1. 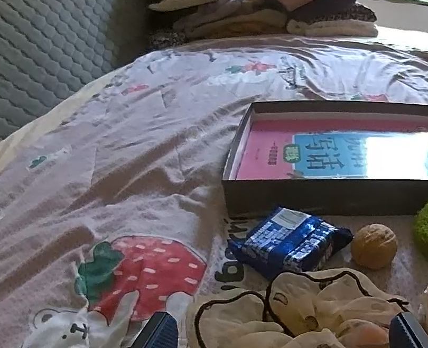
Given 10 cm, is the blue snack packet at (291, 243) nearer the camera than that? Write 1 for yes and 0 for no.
0
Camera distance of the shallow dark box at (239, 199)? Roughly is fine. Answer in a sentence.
The camera sees the shallow dark box at (239, 199) at a depth of 28 cm.
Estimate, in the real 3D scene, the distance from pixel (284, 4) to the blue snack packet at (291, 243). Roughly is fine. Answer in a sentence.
In the real scene, pixel (284, 4) and the blue snack packet at (291, 243) are separated by 123 cm, point to point.
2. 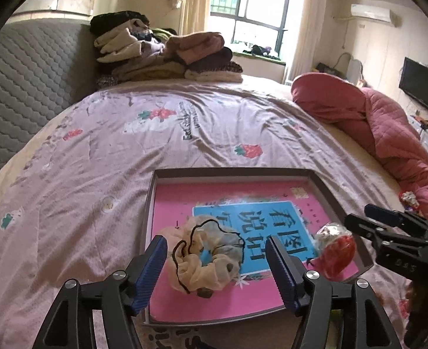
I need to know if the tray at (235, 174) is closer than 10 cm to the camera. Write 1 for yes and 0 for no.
0
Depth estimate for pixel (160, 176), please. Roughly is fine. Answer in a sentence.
In camera coordinates, pixel (160, 176) has a depth of 29 cm.
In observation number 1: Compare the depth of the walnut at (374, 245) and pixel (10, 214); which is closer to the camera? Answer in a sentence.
For the walnut at (374, 245) versus pixel (10, 214), closer to the camera is the walnut at (374, 245).
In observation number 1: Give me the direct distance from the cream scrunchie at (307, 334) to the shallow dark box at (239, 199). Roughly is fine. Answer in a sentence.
From the cream scrunchie at (307, 334) to the shallow dark box at (239, 199) it is 17 cm.
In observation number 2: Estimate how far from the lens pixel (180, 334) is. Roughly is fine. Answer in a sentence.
Along the camera's viewing axis, pixel (180, 334) is 13 cm out.
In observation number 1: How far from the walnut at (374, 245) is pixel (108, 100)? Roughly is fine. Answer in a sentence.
As the crow flies, pixel (108, 100) to the walnut at (374, 245) is 63 cm.
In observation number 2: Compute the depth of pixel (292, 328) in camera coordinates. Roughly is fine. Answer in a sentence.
The distance from the camera to pixel (292, 328) is 13 cm.
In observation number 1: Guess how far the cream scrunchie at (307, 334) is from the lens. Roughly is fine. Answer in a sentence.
The camera is separated from the cream scrunchie at (307, 334) by 12 cm.
